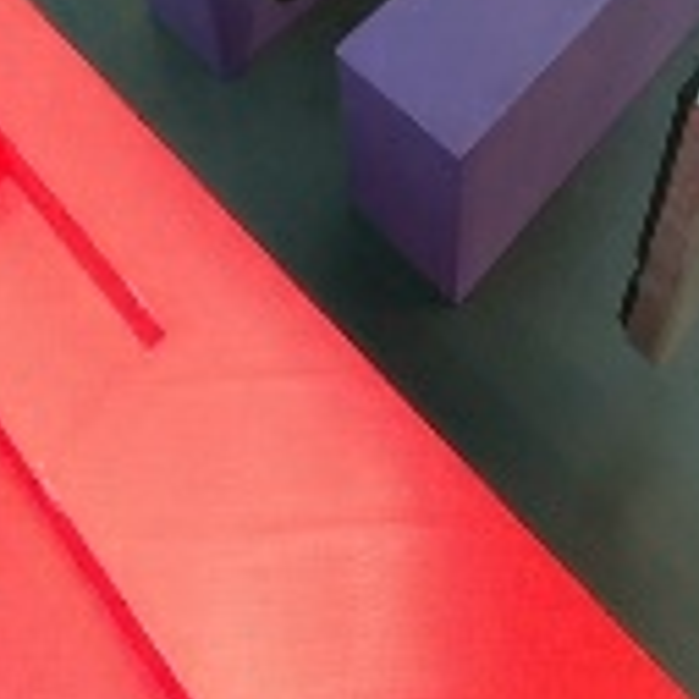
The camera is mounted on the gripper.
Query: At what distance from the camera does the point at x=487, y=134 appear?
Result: 5.5 inches
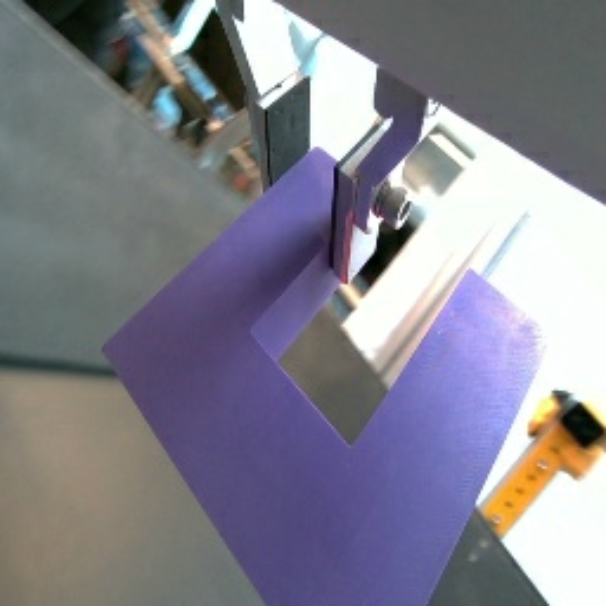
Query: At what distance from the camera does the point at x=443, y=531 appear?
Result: 3.5 inches
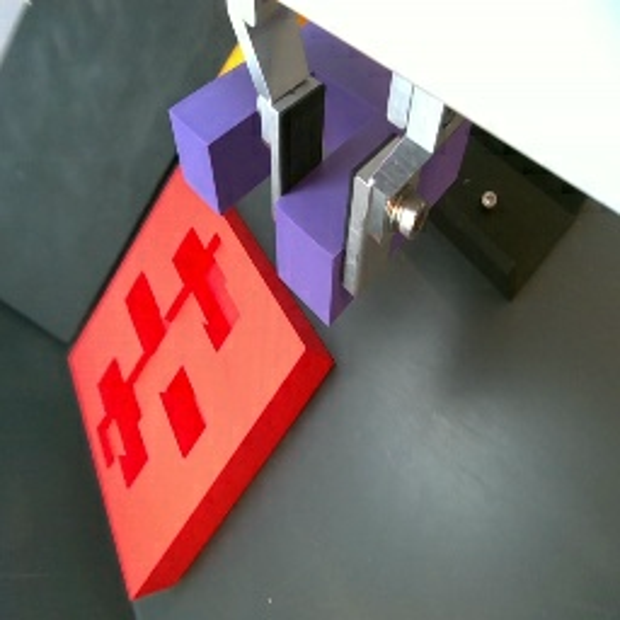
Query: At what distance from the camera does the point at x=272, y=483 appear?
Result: 13.3 inches
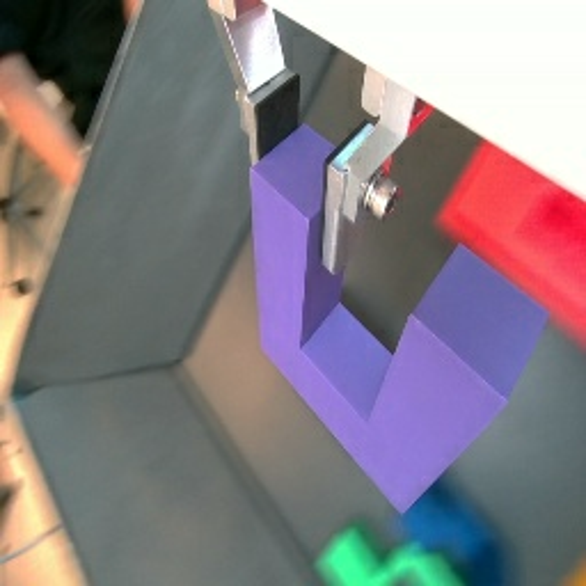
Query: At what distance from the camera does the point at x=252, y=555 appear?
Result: 17.6 inches
